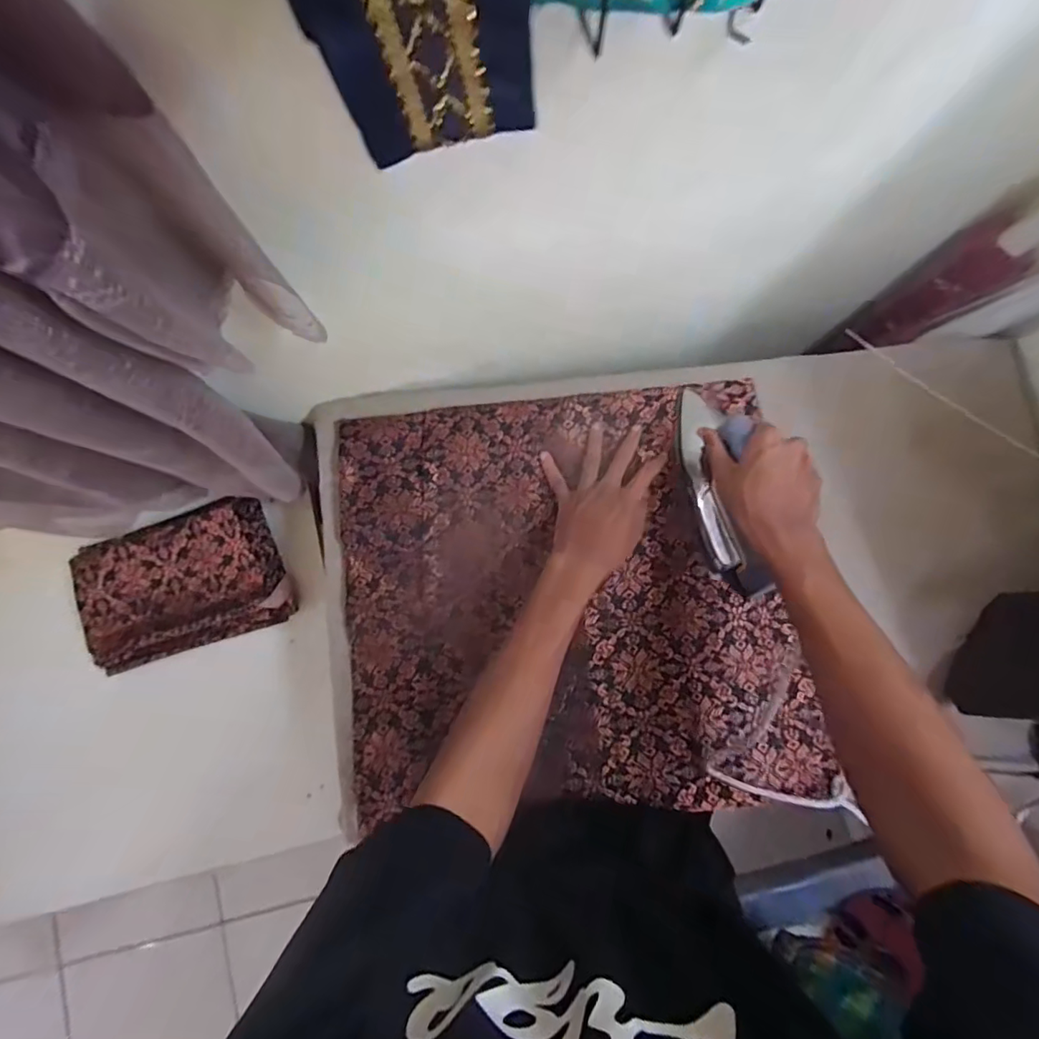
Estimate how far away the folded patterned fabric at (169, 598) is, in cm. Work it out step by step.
Opposite edges: (78, 615), (279, 553)
Physical size ≈ 27.5 cm
Apparent size = sqrt((279 - 78)^2 + (615 - 553)^2) = 210 px
Focal length ≈ 550 px
Distance = focal length * physical size / apparent size = 550 * 27.5 / 210 = 72.0 cm
